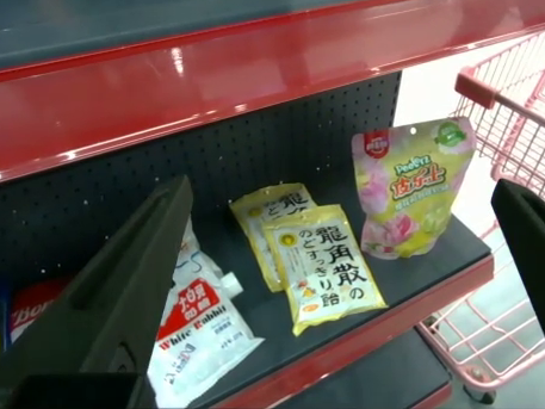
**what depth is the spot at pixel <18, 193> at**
0.533 meters

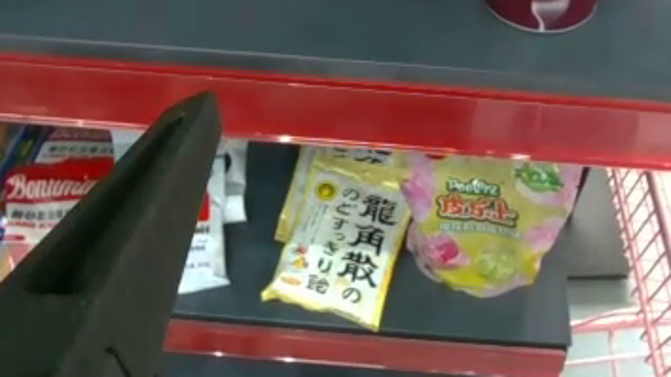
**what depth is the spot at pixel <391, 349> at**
0.691 meters

